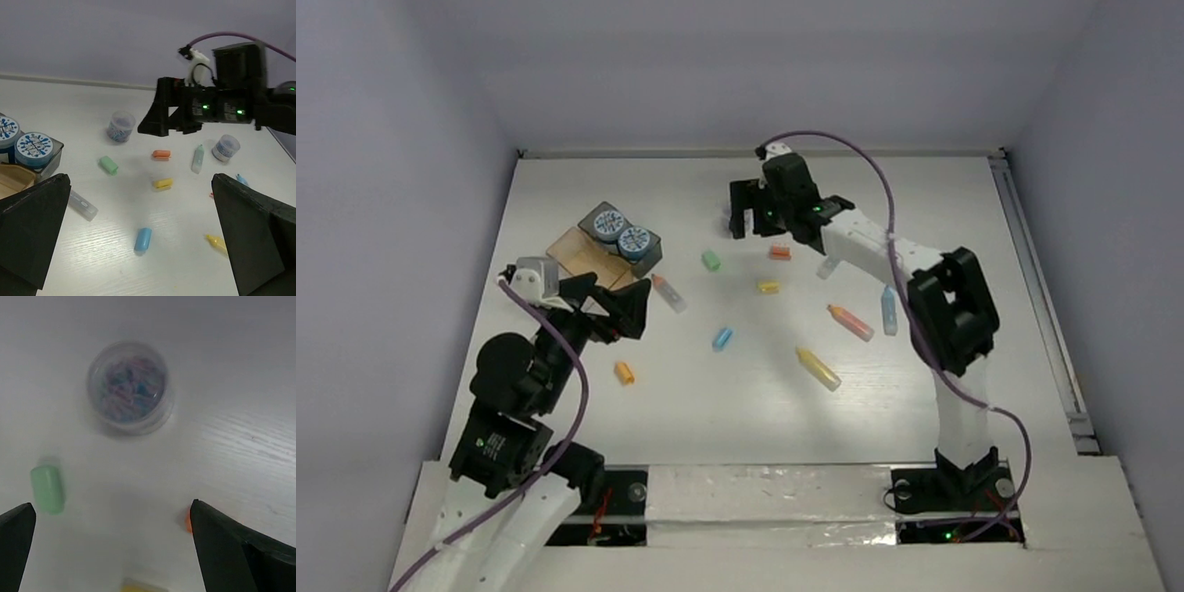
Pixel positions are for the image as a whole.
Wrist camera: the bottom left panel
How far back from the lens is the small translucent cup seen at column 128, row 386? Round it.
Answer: 8 inches
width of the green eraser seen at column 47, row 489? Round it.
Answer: 1 inch
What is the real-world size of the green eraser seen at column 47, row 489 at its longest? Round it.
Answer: 2 inches
